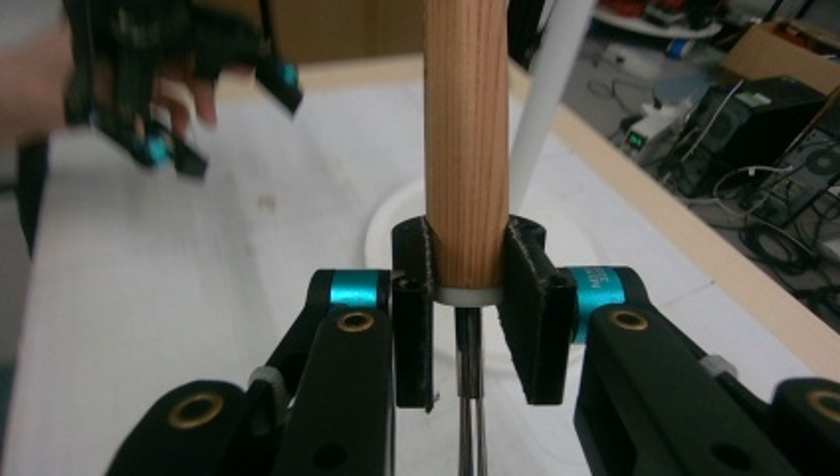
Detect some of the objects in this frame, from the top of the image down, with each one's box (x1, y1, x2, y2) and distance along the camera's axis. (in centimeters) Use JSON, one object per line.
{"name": "white pole", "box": [509, 0, 594, 212], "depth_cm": 21.3}
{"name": "cardboard box", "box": [194, 0, 424, 63], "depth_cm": 166.3}
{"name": "black electronic device", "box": [63, 0, 303, 178], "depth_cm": 25.2}
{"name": "cardboard box", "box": [721, 22, 840, 95], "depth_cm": 187.7}
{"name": "black electronic device", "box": [660, 77, 826, 198], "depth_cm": 131.0}
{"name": "white power strip", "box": [618, 101, 691, 165], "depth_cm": 150.5}
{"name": "black electronic device", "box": [753, 107, 840, 226], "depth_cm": 130.7}
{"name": "white round plate", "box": [365, 180, 598, 371], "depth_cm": 37.1}
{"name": "white power strip", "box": [816, 238, 840, 262], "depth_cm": 131.2}

